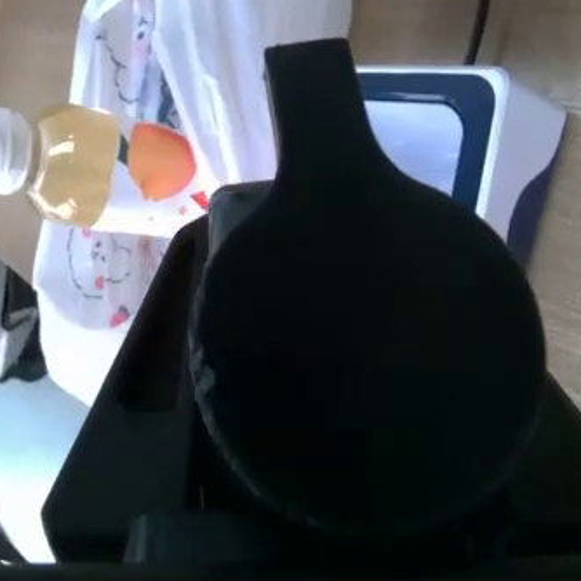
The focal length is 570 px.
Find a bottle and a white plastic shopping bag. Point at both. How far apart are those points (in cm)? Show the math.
Bottle: at (101, 180), depth ≈ 27.8 cm
White plastic shopping bag: at (186, 16), depth ≈ 27.9 cm
Gap in the image plane ≈ 9.1 cm
Depth gap = 27.9 - 27.8 = 0.1 cm
Total distance = √(gap in the image plane² + depth gap²) = √(9.1² + 0.1²) = 9.1 cm
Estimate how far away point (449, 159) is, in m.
0.218
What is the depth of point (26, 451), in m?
1.960
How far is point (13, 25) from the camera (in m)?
0.667
